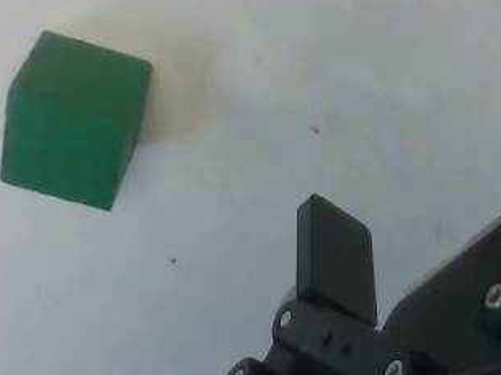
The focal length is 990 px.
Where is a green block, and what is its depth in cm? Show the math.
Location: (75, 103)
Edges: (50, 195), (92, 46)
Size in pixels = √((92 - 50)² + (195 - 46)²) = 155 px
Real size ≈ 6.7 cm
Depth = focal length × real size / size in pixels = 990 × 6.7 / 155 = 42.8 cm
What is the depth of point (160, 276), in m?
0.52
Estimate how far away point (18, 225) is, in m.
0.51
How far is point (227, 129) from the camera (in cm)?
45.8
